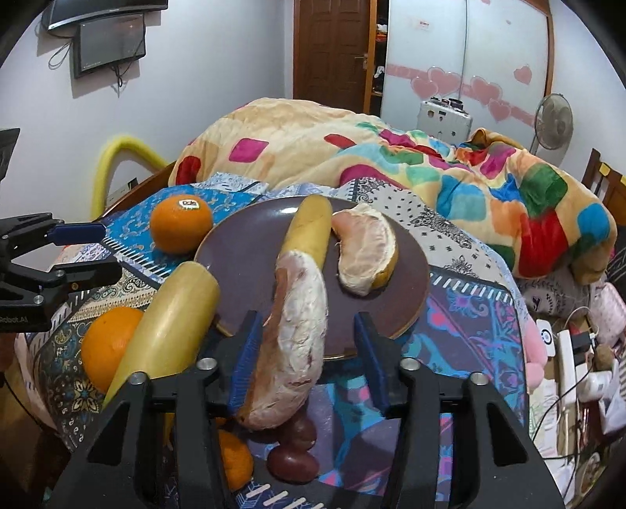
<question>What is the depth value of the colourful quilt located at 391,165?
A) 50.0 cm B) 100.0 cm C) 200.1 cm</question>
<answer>A</answer>
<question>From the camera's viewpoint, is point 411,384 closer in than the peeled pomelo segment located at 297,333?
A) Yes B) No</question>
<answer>A</answer>
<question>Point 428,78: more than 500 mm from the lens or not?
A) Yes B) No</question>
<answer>A</answer>
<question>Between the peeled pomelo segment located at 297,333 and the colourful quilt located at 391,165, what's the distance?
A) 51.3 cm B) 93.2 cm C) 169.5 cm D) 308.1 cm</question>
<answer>A</answer>
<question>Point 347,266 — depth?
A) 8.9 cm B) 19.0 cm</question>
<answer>B</answer>
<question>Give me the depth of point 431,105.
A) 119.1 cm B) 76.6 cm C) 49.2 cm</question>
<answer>A</answer>
